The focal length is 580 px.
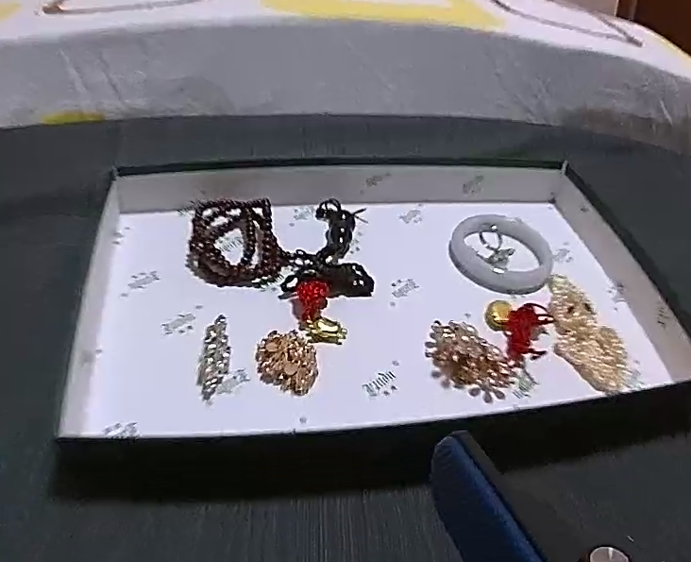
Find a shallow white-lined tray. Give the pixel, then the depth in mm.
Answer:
(639, 279), 335 mm

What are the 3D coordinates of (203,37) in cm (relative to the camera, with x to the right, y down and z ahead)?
(-12.7, -23.4, 51.0)

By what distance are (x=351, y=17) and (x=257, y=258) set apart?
1.026 ft

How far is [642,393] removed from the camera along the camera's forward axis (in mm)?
245

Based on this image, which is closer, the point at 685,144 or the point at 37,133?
the point at 37,133

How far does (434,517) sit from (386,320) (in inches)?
4.51

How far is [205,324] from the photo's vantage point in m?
0.295

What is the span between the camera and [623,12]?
6.335 feet

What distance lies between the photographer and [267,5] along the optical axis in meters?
0.557

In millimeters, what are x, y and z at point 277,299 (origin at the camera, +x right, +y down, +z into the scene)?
(-37, 10, 315)

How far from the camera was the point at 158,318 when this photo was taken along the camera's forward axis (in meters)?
0.294

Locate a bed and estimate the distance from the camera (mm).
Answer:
(173, 42), 508 mm

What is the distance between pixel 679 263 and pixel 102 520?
42.6 centimetres

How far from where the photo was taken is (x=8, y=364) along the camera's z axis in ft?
0.847

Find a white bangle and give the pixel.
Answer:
[500,246]

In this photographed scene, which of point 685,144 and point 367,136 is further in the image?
point 685,144

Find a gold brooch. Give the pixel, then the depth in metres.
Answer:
[285, 361], 0.276 metres

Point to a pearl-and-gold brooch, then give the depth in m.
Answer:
(469, 359), 0.297 m

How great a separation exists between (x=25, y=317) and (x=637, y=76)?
64.0cm

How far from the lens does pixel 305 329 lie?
30.1cm

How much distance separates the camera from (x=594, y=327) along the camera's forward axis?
31.5 cm

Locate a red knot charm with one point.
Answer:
(521, 326)

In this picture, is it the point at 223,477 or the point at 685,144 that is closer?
the point at 223,477
